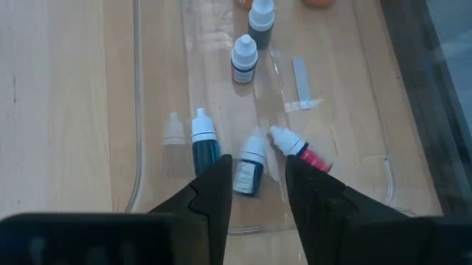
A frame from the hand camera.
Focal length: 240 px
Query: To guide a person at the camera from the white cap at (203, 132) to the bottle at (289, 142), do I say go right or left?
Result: right
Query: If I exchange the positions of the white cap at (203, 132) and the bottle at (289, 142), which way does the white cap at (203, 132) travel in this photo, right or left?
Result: right
